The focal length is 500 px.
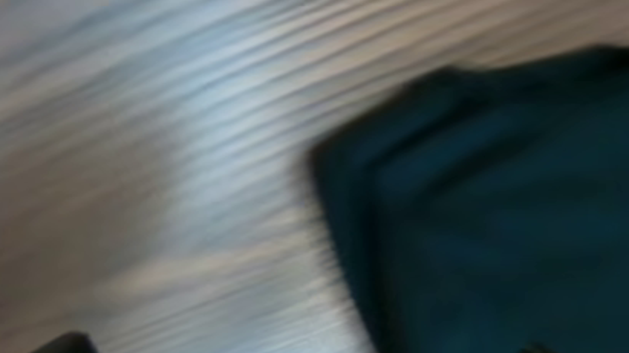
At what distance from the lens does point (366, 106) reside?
228mm

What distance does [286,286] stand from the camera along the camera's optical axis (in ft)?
0.730

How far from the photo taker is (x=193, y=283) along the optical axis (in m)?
0.209

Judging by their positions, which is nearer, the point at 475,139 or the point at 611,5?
the point at 475,139

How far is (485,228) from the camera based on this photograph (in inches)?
8.89

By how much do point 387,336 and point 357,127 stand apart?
0.323 ft

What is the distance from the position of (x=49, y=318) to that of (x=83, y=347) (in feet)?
0.400

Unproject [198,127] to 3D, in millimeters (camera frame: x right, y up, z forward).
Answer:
(-48, 20, 205)

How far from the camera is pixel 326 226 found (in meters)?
0.225

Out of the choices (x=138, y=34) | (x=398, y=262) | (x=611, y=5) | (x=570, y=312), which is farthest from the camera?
(x=611, y=5)

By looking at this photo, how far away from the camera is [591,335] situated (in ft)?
0.806

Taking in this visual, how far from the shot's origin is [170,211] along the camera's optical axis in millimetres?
204

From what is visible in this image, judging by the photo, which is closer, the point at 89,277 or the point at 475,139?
the point at 89,277

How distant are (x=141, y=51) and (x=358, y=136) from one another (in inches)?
3.82

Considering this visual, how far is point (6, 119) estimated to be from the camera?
18.2 cm

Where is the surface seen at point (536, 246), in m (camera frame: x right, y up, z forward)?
(0.104, -0.033, 0.233)

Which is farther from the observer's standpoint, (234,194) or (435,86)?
(435,86)

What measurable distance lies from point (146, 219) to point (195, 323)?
50 millimetres

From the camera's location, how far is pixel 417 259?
0.723 ft

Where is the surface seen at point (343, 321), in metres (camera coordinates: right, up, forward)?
(0.014, -0.068, 0.233)

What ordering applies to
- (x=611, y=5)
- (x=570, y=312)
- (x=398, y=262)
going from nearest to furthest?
(x=398, y=262)
(x=570, y=312)
(x=611, y=5)

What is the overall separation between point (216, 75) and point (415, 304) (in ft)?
0.433

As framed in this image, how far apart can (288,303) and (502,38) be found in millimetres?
166
